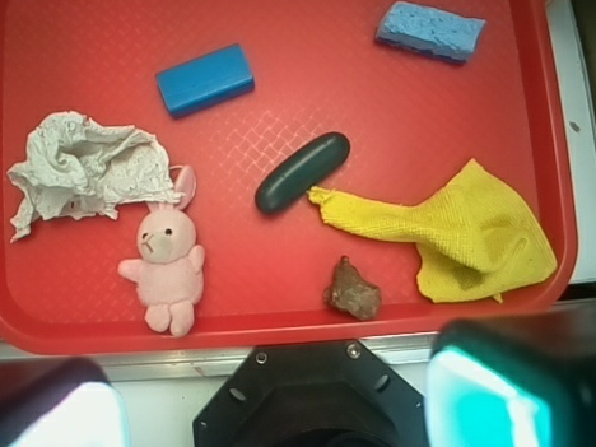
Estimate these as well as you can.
Question: What distance separates the point at 97,82 from the camera?
A. 59.9 centimeters B. 28.9 centimeters
Answer: B

Question: The point at 408,89 — depth?
A. 16.7 centimeters B. 30.5 centimeters
Answer: B

Question: Say how far the point at 97,82 is from the point at 88,275.
A. 13.6 centimeters B. 28.8 centimeters C. 3.1 centimeters D. 6.5 centimeters
Answer: A

Question: More than 20 centimeters between the camera and the point at 88,275?
A. Yes B. No
Answer: A

Question: depth from camera for the point at 320,170
A. 13.8 centimeters B. 28.3 centimeters C. 6.7 centimeters
Answer: B

Question: How far back from the lens is the point at 166,126?
A. 52.1 centimeters B. 28.9 centimeters
Answer: B

Question: What distance separates the point at 177,441 from the camera?
A. 27.1 centimeters B. 6.1 centimeters C. 57.2 centimeters D. 12.9 centimeters
Answer: A

